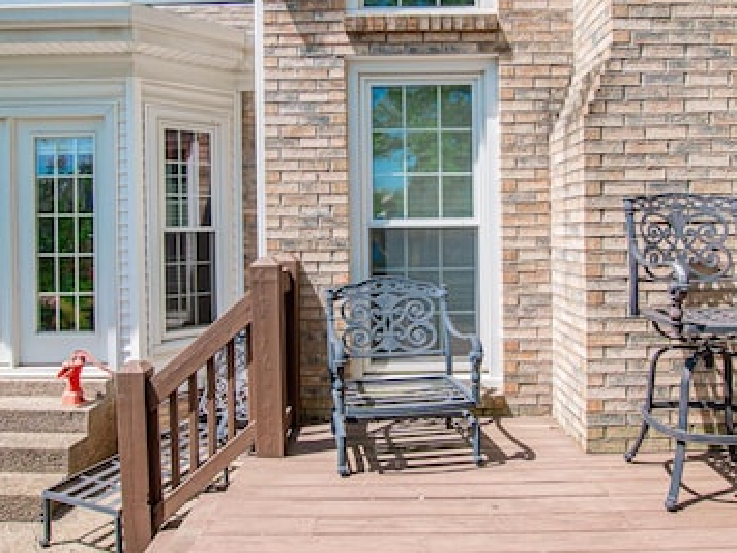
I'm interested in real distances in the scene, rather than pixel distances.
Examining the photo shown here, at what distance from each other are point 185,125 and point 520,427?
372 centimetres

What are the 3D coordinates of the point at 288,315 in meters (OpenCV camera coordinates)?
(-0.47, 0.23, 4.03)

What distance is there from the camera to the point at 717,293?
3542 mm

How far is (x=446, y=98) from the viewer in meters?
4.28

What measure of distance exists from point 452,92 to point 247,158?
7.98 feet

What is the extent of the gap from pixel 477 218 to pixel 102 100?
3.23 m

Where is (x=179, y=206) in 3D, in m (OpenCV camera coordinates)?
(-1.62, -0.61, 5.79)

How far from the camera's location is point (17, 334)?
222 inches

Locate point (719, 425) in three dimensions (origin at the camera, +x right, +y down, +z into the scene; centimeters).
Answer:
(185, 78, 352)

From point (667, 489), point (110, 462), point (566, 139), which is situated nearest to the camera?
point (667, 489)

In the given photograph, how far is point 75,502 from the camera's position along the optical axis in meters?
4.32

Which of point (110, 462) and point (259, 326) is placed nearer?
point (259, 326)

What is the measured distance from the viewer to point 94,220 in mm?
5567

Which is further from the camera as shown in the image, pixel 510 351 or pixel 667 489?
pixel 510 351

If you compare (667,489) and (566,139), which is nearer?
(667,489)

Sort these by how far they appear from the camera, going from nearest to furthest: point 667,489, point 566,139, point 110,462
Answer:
point 667,489 < point 566,139 < point 110,462

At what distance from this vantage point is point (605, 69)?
349cm

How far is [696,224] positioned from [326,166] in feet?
7.10

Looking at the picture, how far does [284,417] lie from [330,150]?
5.36 ft

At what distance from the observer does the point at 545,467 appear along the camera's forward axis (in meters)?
3.43

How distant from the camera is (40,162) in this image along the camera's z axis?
5612mm

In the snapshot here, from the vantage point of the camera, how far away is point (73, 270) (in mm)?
5629

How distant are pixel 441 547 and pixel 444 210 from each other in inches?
88.2
